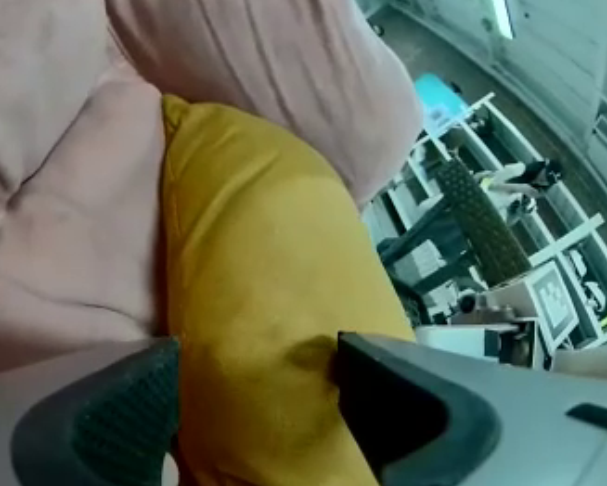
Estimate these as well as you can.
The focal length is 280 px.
The camera depth at the point at (503,255) is 49.1 cm.
The camera depth at the point at (90,292) is 11.2 cm.
The camera depth at the point at (284,234) is 13.4 cm.
The camera depth at the point at (349,17) is 17.7 cm.
The camera depth at the point at (60,41) is 7.3 cm.
The camera depth at the point at (266,47) is 16.3 cm.
